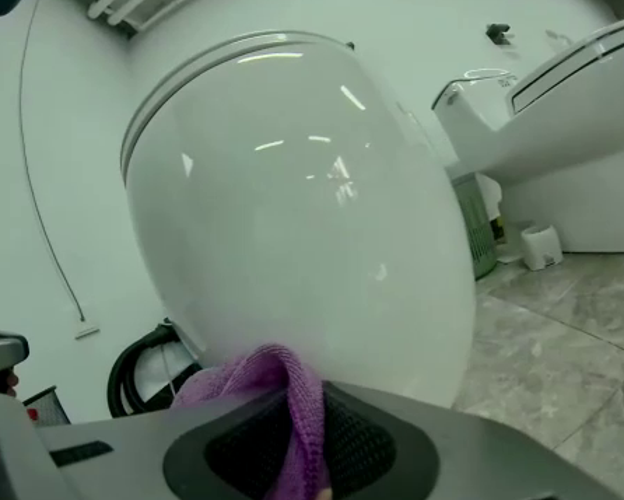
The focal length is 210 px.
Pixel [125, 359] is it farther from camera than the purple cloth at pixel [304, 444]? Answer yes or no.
yes
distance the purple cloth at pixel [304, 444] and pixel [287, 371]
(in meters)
I get 0.037 m.
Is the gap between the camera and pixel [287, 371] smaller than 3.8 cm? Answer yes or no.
no
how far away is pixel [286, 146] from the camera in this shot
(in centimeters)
Around 11.0 cm.
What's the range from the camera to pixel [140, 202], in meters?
Roughly 0.137 m.
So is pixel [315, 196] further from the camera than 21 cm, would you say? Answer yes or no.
no
